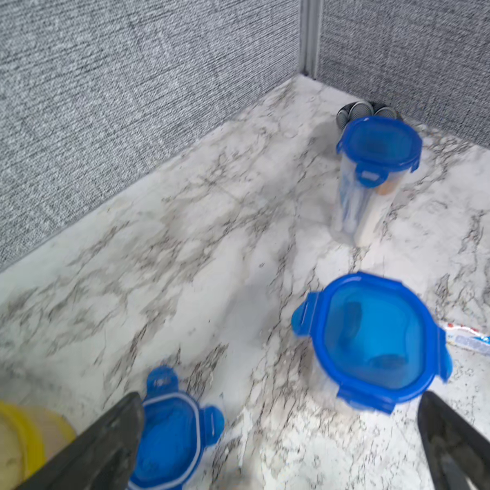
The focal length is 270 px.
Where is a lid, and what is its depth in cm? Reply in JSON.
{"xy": [380, 349], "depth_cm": 18.0}
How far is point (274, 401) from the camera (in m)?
0.286
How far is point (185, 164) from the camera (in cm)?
47.5
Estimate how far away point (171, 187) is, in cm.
44.6
